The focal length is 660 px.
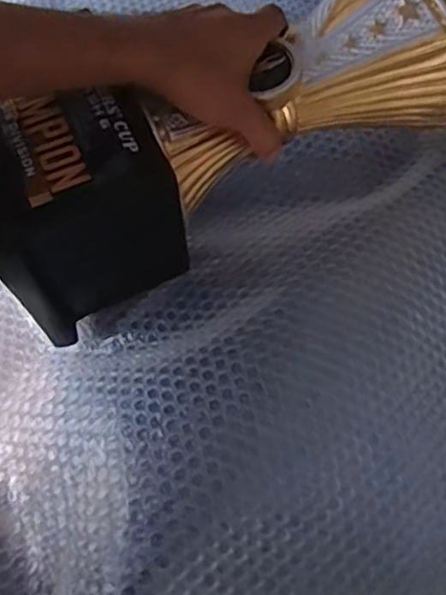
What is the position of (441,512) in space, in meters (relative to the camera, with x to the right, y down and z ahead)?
(0.156, 0.152, 0.501)

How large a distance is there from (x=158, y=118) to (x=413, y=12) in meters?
0.206

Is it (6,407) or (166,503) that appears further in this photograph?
(6,407)

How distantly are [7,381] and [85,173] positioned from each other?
0.739ft

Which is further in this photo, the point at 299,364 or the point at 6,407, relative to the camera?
the point at 6,407

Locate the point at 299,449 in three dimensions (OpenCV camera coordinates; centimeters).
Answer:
(5.1, 10.0, 46.1)

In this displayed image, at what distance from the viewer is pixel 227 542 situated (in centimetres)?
43.2

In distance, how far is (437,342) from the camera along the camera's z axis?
0.535m

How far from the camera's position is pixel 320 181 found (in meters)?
0.609

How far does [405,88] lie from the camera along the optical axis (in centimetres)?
50.0

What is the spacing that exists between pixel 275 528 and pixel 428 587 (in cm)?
12.3

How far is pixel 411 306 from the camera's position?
1.735 feet

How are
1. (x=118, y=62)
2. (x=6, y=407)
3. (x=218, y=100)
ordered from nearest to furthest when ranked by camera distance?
(x=118, y=62)
(x=218, y=100)
(x=6, y=407)

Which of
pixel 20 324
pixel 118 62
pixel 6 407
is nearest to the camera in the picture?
pixel 118 62

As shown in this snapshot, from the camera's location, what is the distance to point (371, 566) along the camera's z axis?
0.472 metres

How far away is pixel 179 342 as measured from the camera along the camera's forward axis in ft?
1.685

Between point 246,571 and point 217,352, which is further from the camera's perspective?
point 217,352

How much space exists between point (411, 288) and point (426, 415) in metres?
0.097

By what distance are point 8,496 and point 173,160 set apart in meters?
0.267

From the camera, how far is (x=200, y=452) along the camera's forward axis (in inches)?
17.65

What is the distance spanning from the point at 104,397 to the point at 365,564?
21.1 centimetres

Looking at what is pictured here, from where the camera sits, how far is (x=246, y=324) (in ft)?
1.644

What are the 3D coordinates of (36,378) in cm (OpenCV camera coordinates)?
(-15.0, 6.4, 54.4)
